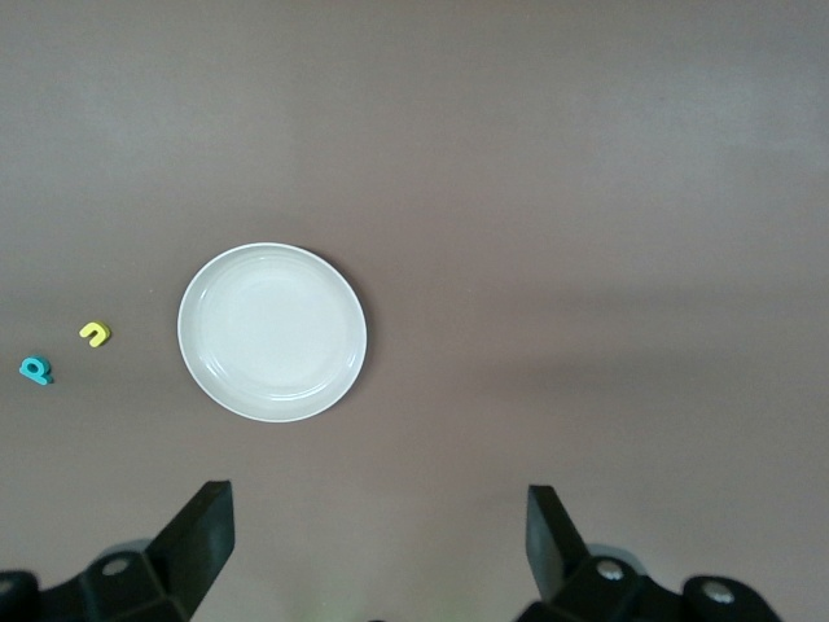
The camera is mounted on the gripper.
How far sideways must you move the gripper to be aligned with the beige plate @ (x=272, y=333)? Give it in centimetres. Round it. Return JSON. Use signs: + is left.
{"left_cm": 15}

